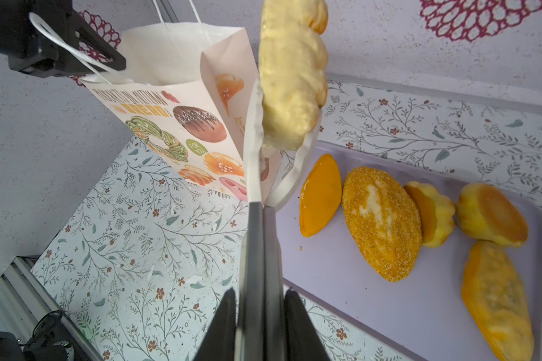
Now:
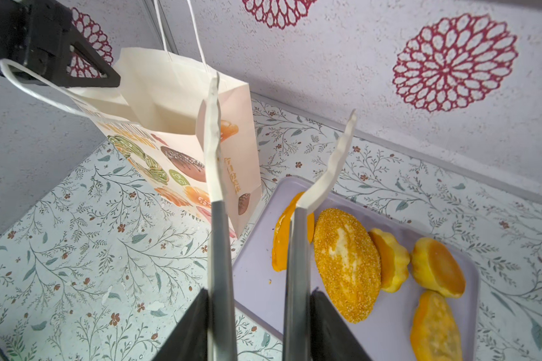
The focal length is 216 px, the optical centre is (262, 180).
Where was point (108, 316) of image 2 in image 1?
[154, 291]
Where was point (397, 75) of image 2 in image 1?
[425, 5]
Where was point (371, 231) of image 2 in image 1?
[407, 184]
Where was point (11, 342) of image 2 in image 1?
[80, 317]
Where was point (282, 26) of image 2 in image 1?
out of view
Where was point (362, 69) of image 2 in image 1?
[382, 7]
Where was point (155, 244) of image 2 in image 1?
[187, 223]
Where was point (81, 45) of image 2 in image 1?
[85, 31]
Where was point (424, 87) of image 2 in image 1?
[462, 11]
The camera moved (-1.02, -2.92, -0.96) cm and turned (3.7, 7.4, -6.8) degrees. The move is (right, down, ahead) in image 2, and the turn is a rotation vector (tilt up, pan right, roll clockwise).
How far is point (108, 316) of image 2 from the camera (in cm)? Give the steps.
Match in image 1: (154, 291)
Lens distortion: small, but non-square pixels can throw off triangulation
Estimated depth ≈ 38.4 cm
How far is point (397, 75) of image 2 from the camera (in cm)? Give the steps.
Match in image 1: (425, 5)
Lens distortion: small, but non-square pixels can throw off triangulation
Estimated depth ≈ 44.4 cm
